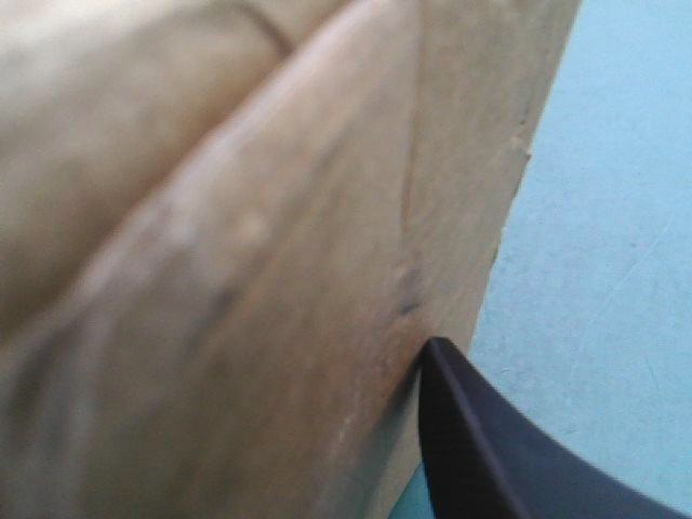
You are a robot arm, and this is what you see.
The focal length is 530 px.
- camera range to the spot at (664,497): 0.179 meters
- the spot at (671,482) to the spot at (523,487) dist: 0.154 meters
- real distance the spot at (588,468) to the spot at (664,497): 0.141 meters
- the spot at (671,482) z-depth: 0.181 meters
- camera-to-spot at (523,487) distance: 0.066 meters
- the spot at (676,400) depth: 0.195 meters
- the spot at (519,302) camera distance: 0.223 meters
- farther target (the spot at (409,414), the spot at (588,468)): the spot at (409,414)
